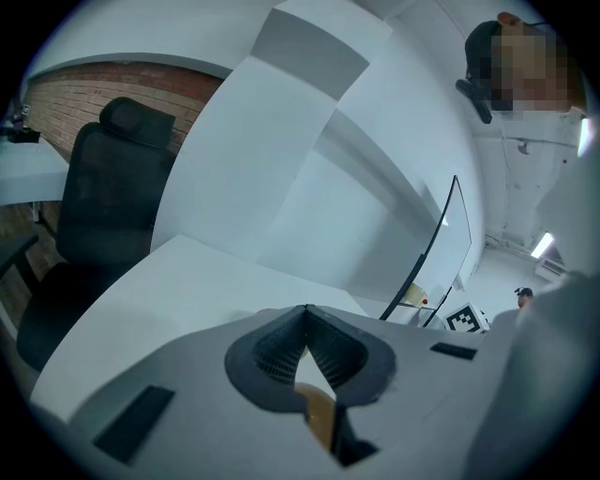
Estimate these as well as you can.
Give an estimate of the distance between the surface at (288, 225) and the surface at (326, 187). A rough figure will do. 27 cm
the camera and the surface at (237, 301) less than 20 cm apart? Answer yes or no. No
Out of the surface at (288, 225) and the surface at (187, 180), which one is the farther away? The surface at (288, 225)
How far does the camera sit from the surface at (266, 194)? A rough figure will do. 45 cm
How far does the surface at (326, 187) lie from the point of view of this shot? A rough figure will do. 69 cm
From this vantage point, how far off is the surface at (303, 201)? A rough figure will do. 67 cm
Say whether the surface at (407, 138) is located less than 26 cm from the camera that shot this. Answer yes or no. No
